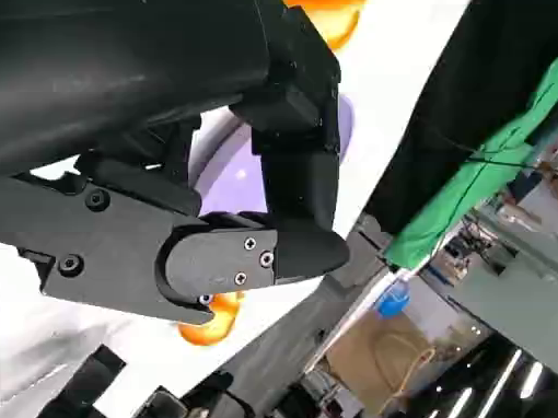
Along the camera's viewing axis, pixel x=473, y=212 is 1.49 m out.
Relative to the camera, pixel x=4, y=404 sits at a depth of 0.33 m.
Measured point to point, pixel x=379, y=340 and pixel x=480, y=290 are 0.37 m apart.
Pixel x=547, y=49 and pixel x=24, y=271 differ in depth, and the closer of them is pixel x=24, y=271.
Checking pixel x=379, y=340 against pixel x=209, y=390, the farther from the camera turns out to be pixel x=209, y=390.
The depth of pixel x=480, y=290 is 1.30 m.
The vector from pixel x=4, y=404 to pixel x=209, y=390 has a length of 1.75 m.
